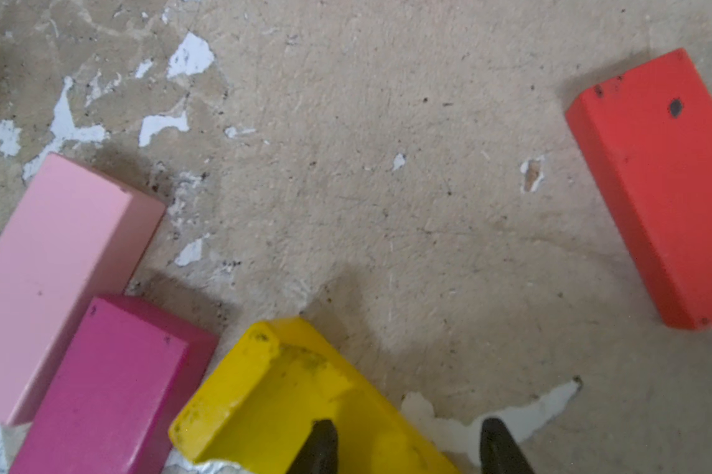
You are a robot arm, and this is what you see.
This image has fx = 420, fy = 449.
When a scanner sweeps this picture from top to bottom, does it reach the yellow block at pixel (277, 404) earlier than the pink block at pixel (44, 282)? -> no
Of the pink block at pixel (44, 282) and the yellow block at pixel (277, 404), how many sit further right in the photo than the yellow block at pixel (277, 404): none or one? -> none
In the camera image, if the gripper moves a little to the left, is it moving away from or toward the pink block at pixel (44, 282)? -> toward
